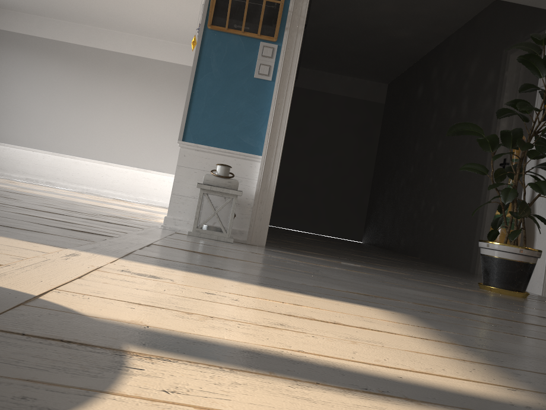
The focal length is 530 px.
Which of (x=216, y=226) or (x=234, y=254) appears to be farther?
(x=216, y=226)

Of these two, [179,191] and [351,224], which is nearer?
[179,191]

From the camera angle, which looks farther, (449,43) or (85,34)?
(85,34)

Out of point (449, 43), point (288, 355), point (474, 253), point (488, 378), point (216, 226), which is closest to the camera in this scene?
point (288, 355)

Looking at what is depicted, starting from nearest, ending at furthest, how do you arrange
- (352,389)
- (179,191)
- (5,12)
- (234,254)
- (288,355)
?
(352,389) → (288,355) → (234,254) → (179,191) → (5,12)

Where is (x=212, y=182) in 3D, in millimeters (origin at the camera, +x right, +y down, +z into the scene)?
(-379, -139, 3258)

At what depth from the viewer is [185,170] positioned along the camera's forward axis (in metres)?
3.56

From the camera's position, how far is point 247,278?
173cm

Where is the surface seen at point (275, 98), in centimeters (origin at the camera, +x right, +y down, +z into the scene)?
(2, -73, 356)

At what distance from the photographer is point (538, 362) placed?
4.03 feet

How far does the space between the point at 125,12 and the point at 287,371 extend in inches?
337

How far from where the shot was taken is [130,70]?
9436 mm

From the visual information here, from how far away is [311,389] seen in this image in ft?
2.37

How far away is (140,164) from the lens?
31.0 feet

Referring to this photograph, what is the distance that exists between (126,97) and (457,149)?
236 inches

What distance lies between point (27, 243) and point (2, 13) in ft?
30.9

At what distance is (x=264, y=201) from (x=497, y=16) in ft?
12.6

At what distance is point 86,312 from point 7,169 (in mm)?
9487

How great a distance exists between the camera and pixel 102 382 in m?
0.60

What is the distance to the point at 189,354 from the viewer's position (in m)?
0.77

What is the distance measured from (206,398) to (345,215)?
9.23 meters

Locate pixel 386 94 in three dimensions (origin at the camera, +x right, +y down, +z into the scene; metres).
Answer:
(2.12, -2.07, 9.80)

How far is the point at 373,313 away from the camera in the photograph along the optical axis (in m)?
1.49
